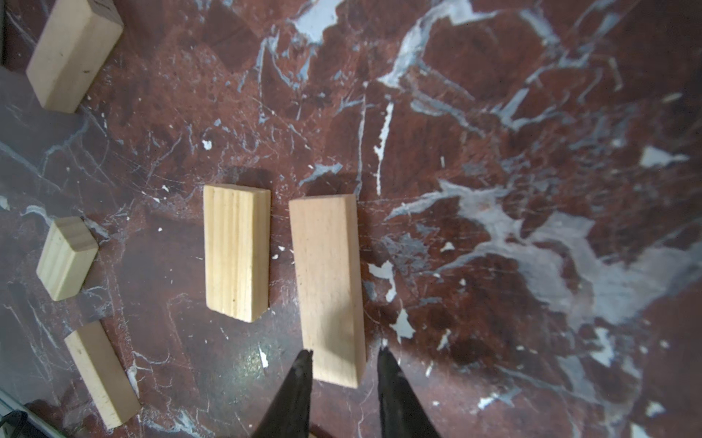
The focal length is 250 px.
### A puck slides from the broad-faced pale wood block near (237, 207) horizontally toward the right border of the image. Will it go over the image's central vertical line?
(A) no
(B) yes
B

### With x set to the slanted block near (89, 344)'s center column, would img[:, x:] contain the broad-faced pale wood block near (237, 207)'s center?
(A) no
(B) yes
B

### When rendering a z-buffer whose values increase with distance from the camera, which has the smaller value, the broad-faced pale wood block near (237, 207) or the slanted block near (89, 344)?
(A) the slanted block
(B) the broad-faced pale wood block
B

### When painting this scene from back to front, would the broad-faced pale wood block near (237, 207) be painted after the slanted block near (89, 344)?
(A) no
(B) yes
B

